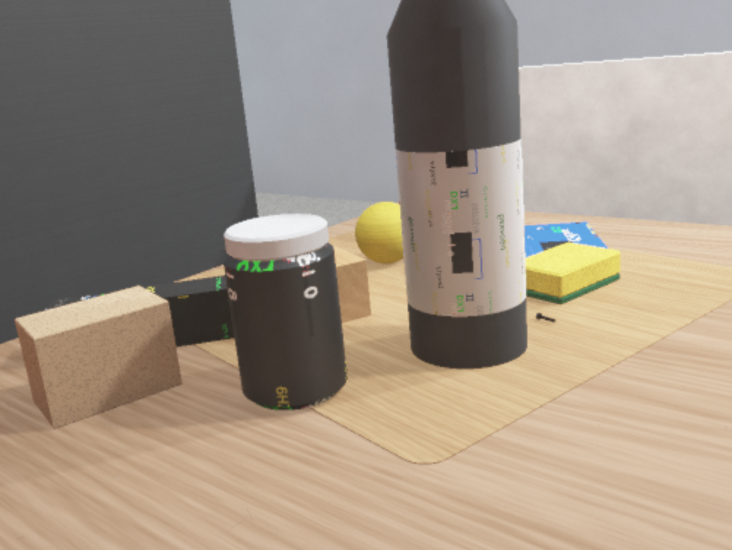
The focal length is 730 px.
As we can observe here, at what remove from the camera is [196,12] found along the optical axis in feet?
3.85

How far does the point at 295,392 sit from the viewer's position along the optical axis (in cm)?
47.8

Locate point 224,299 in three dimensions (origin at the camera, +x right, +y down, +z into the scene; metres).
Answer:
(-0.119, 0.020, 0.611)

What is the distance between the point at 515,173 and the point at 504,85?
0.06 metres

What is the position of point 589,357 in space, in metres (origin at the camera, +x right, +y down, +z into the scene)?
(0.158, 0.058, 0.529)

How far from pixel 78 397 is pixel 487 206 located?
0.31m

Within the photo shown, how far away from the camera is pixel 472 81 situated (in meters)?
0.47

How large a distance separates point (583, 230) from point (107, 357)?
1.754ft

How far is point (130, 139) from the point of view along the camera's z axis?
43.70 inches

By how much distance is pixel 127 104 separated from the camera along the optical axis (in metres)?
1.10

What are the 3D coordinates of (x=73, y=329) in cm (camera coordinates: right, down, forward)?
(-19.7, 3.7, 48.5)

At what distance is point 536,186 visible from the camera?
1105mm

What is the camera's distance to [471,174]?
19.11 inches

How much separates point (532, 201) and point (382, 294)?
0.50 metres

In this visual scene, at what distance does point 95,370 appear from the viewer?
50.0 cm

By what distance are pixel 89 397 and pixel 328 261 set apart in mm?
193

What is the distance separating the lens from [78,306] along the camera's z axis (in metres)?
0.53

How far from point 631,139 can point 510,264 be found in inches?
22.59
